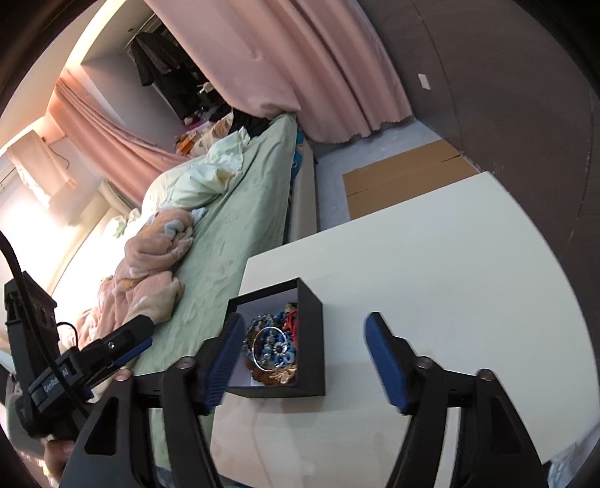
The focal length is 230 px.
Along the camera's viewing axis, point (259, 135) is 1194 mm out.
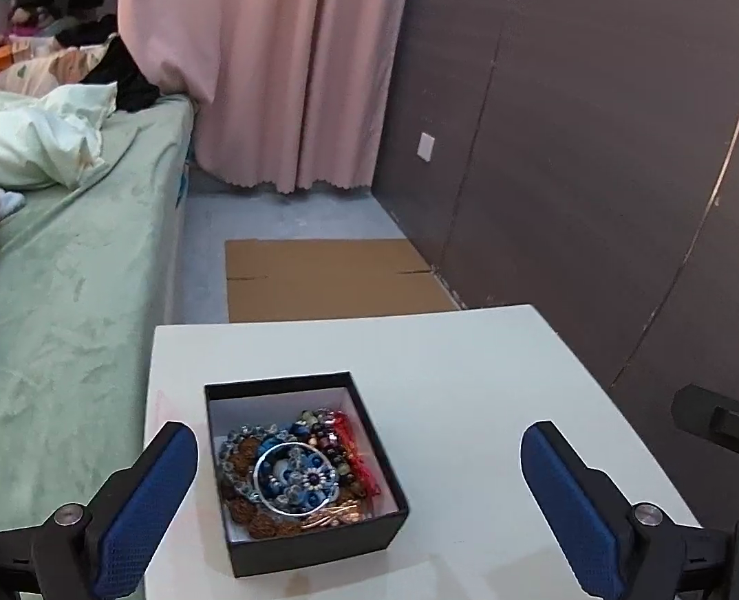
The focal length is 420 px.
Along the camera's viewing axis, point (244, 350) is 374 mm out.
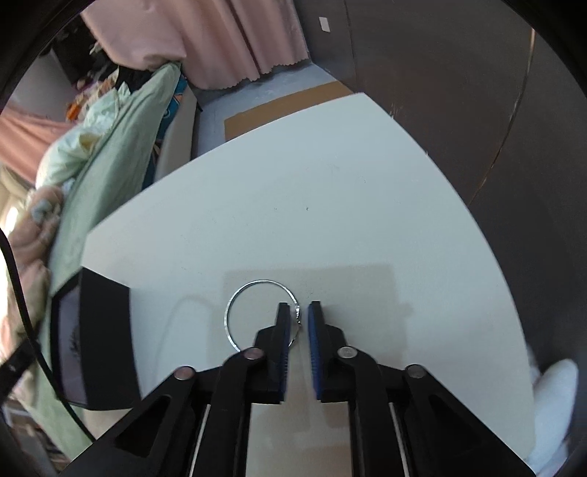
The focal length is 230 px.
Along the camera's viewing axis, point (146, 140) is 503 mm out.
